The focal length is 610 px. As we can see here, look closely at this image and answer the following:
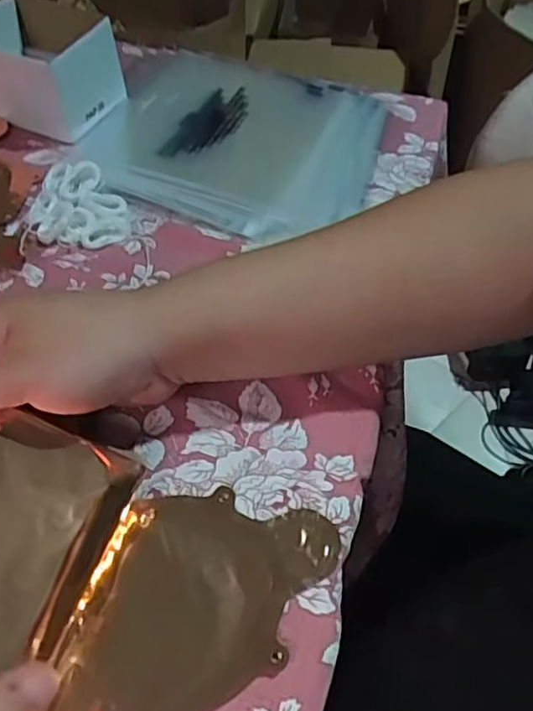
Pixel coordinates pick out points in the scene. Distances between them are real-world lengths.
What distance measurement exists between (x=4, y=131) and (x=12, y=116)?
0.074ft

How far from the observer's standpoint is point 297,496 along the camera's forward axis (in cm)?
36.4

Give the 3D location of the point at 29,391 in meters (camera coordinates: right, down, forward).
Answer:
(-0.122, 0.019, 0.318)

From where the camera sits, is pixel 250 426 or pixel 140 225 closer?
pixel 250 426

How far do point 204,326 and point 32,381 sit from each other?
92 mm

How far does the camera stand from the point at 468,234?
348mm

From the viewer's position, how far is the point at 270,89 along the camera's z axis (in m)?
0.598

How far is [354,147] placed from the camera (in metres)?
0.558

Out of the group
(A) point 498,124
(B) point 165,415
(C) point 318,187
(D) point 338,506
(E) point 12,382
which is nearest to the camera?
(E) point 12,382

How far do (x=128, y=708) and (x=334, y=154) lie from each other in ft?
1.467

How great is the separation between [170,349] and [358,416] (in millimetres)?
137

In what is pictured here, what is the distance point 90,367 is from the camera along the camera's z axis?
0.320 m

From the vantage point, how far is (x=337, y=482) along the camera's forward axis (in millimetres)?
370

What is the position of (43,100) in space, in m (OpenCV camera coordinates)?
(-0.197, -0.225, 0.533)

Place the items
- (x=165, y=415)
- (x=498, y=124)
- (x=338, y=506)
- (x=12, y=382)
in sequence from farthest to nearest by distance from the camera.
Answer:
(x=498, y=124), (x=165, y=415), (x=338, y=506), (x=12, y=382)

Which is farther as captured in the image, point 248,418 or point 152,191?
point 152,191

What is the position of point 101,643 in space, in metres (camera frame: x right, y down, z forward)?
(-0.084, 0.146, 0.317)

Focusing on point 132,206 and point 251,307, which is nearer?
point 251,307

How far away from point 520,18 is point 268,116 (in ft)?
3.462

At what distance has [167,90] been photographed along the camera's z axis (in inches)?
23.86

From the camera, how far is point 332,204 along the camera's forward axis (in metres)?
0.522

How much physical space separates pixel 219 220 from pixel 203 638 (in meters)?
0.311

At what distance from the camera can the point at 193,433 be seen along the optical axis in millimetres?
389
